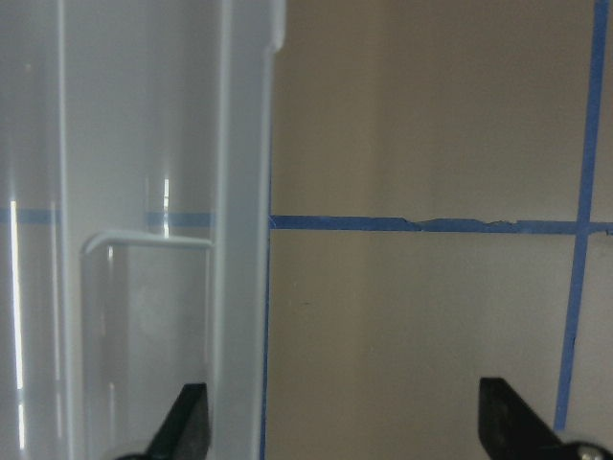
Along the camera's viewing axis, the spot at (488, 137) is 32.0 centimeters out.
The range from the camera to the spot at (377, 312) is 33.3 centimeters.
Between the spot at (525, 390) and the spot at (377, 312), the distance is 13.6 centimeters.
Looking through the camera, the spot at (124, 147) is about 30.6 centimeters away.
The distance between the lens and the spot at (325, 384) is 33.8 centimeters.
